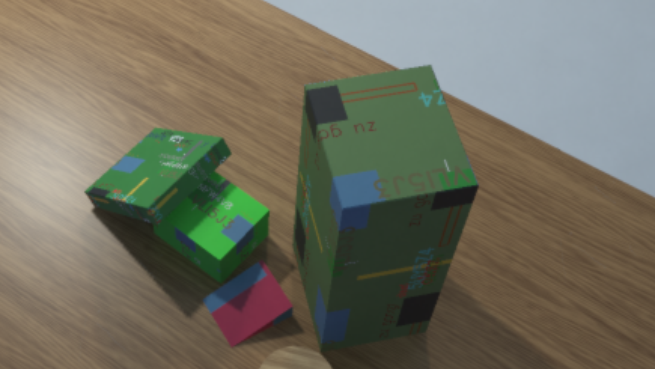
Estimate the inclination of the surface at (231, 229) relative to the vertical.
90 degrees.
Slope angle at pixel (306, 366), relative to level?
0 degrees.
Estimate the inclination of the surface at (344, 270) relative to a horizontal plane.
90 degrees.
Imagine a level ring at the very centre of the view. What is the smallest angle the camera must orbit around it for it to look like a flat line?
56 degrees.
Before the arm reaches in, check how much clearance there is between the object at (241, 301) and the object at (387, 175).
0.014 m.
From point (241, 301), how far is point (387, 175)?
0.220 m.
